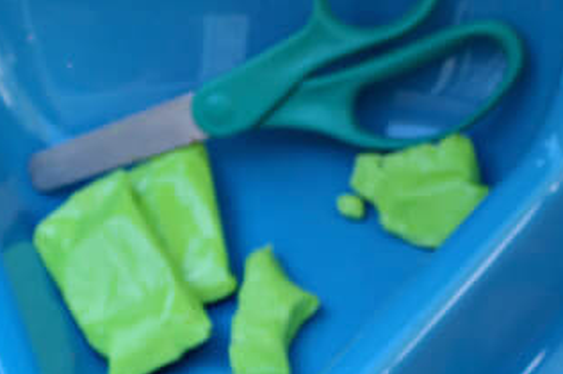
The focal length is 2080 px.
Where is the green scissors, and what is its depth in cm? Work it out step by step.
Location: (294, 81)
Edge pixels: (31, 173), (505, 24)
Apparent span = √((505 - 31)² + (173 - 24)²) = 497 px
True span ≈ 11.9 cm
Depth = focal length · true span / apparent span = 2080 · 11.9 / 497 = 49.8 cm
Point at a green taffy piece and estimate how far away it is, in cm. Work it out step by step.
Location: (120, 280)
Edge pixels: (73, 195), (166, 364)
Apparent span = √((166 - 73)² + (364 - 195)²) = 193 px
True span ≈ 4.4 cm
Depth = focal length · true span / apparent span = 2080 · 4.4 / 193 = 47.4 cm
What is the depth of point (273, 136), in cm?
51.1
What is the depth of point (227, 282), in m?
0.478
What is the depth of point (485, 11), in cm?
50.9
